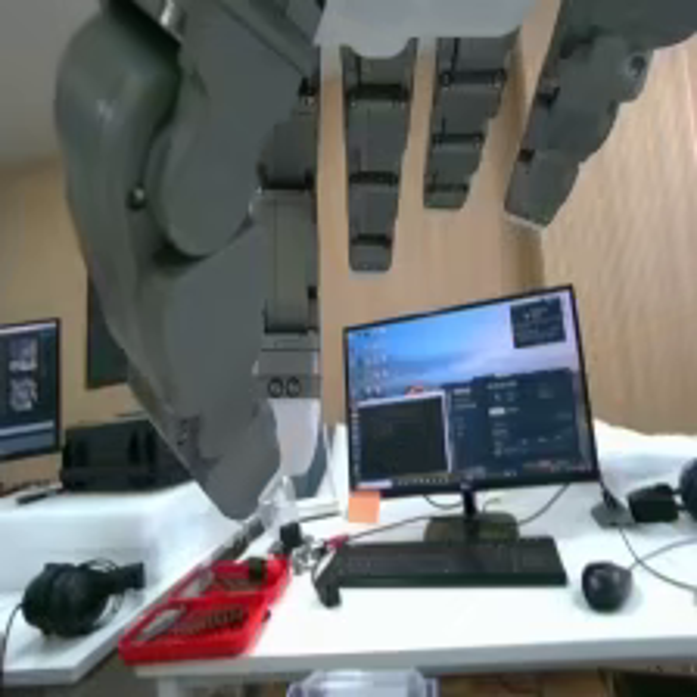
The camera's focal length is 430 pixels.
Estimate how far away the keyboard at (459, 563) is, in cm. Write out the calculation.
True size ~ 42.4 cm
Edge pixels: (331, 563), (561, 563)
Size in pixels = 561 - 331 = 230 px
Distance = focal length * true size / size in pixels = 430 * 42.4 / 230 = 79.3 cm
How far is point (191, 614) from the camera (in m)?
0.723
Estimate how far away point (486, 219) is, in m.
2.629
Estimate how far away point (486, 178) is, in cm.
263.7
